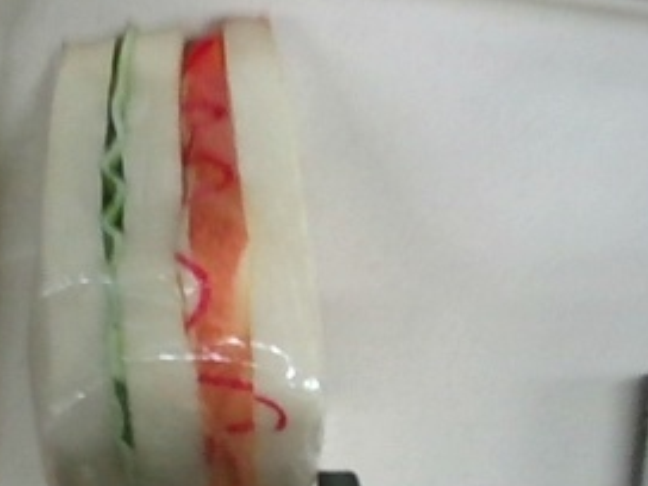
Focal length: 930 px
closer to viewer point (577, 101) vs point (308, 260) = point (308, 260)
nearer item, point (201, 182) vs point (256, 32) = point (201, 182)
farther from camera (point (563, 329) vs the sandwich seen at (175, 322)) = point (563, 329)
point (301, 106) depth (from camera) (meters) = 0.215
